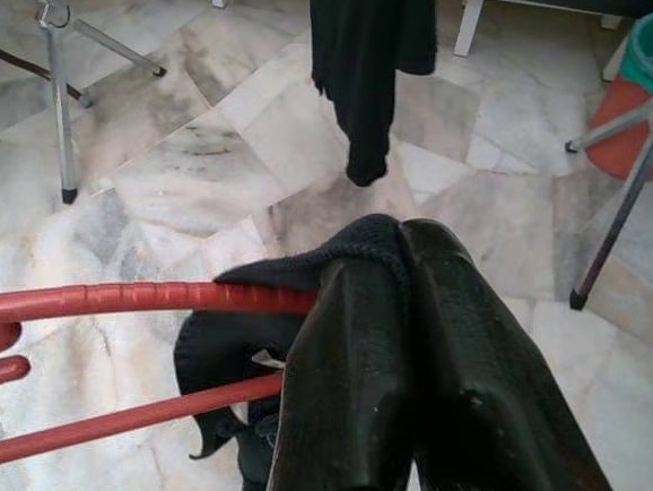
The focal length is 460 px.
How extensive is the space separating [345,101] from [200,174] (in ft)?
1.406

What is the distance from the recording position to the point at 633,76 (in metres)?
0.882

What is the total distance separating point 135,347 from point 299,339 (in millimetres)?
868

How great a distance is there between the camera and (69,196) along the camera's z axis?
0.998 meters

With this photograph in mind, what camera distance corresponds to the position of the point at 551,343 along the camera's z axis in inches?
33.72

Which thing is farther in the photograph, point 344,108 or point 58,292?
point 344,108

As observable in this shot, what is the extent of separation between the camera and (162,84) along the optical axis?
3.970ft

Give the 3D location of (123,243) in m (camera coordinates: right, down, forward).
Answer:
(-0.429, -0.004, 0.954)

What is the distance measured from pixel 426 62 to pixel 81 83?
100.6cm

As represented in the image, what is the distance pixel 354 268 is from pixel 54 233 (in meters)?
1.069

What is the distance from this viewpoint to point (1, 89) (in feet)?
3.924

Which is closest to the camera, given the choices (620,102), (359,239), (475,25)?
(359,239)

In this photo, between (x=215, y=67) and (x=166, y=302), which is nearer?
(x=166, y=302)

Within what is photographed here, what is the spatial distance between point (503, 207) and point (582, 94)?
45.8 cm

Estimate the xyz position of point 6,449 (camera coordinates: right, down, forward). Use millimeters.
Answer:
(-135, 86, 188)

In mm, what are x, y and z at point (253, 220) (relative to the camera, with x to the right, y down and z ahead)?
(-158, -55, 987)

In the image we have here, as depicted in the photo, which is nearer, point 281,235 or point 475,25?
point 281,235

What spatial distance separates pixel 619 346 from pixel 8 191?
1.319 meters

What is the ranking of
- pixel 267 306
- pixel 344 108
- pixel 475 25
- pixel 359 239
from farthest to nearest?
pixel 475 25, pixel 344 108, pixel 267 306, pixel 359 239

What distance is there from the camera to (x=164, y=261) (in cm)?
93.3

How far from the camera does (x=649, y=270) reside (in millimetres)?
933

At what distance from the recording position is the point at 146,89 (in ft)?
3.933

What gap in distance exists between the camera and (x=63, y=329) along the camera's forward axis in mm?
857
